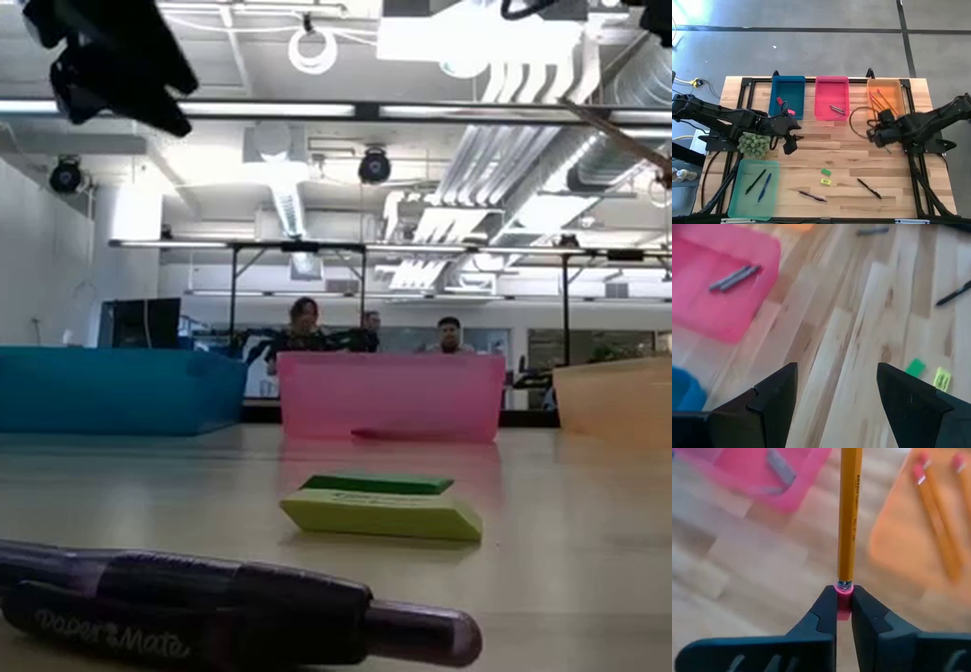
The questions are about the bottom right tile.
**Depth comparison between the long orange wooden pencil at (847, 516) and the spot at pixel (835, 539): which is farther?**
spot at pixel (835, 539)

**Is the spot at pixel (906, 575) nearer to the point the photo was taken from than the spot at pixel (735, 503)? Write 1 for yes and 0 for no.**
1

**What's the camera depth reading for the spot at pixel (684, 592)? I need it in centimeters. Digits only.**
29.4

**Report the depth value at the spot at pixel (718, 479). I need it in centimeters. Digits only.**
33.6

